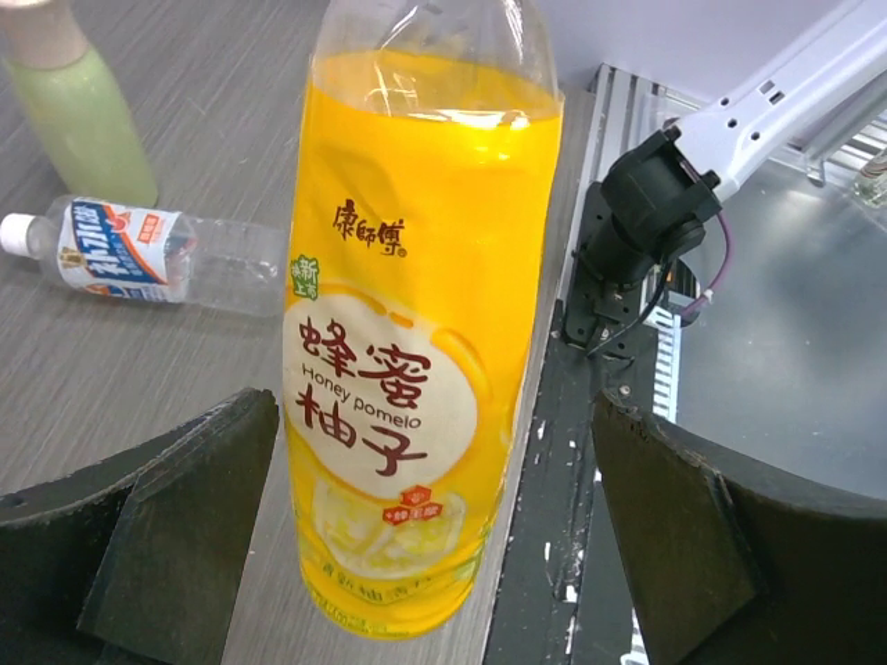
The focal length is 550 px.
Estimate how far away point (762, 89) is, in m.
0.37
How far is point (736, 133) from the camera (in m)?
0.38
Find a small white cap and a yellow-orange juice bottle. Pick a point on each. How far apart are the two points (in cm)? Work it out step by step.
Small white cap: at (14, 227), depth ≈ 38.0 cm
Yellow-orange juice bottle: at (433, 118), depth ≈ 8.9 cm
Gap in the image plane ≈ 30.5 cm
Depth gap = 38.0 − 8.9 = 29.1 cm
Total distance = √(gap in the image plane² + depth gap²) = √(30.5² + 29.1²) = 42.2 cm
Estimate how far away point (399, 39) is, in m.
0.09
